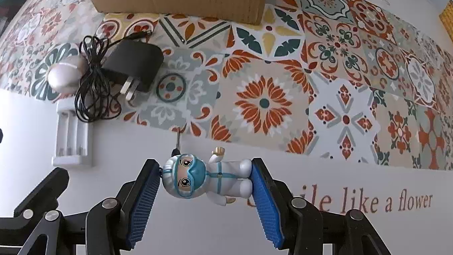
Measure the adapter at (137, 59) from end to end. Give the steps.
Actual size ≈ 4.9 cm
Edge pixels: (120, 84), (149, 43)
Size in the image = √((149 − 120)² + (84 − 43)²) = 50 px
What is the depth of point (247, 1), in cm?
18.9
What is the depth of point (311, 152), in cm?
16.6
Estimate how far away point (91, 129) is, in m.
0.187
